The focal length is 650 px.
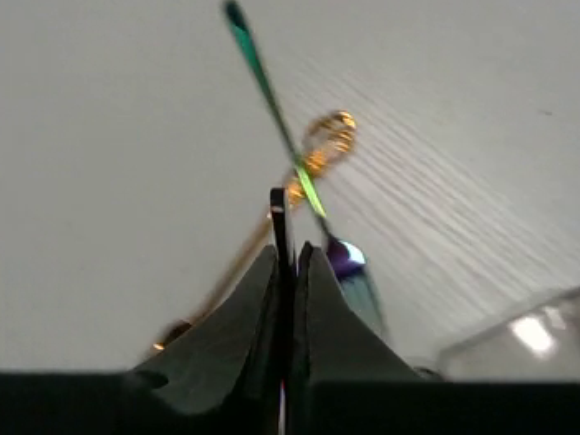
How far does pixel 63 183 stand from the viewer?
1.240ft

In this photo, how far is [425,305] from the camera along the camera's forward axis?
331mm

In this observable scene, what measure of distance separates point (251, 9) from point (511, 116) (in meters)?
0.158

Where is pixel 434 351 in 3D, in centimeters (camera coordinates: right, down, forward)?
(7.3, 6.8, 32.8)

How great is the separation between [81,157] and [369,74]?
0.172m

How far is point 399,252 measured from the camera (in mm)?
337

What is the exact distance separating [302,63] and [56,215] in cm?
16.5

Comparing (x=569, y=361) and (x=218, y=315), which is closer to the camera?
(x=218, y=315)

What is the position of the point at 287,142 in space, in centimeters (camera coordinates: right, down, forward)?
(-0.1, -4.1, 35.4)

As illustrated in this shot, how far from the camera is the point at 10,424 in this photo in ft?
0.109

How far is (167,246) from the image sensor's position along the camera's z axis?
0.361 meters

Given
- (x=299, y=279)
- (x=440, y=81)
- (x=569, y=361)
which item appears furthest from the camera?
(x=440, y=81)

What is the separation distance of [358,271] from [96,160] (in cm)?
16.3

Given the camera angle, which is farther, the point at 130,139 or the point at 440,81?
the point at 130,139

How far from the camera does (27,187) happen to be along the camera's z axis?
0.382 metres

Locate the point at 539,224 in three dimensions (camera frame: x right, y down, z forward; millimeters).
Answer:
(128, 4, 325)

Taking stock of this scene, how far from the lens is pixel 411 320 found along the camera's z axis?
0.332 m

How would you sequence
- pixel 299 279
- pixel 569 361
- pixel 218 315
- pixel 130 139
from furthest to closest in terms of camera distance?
pixel 130 139 > pixel 569 361 > pixel 299 279 > pixel 218 315

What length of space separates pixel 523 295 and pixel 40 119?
290 mm

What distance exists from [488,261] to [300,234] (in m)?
0.099

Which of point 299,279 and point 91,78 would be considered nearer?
point 299,279

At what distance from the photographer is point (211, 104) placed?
36.6 cm

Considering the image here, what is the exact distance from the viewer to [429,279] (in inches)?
13.09
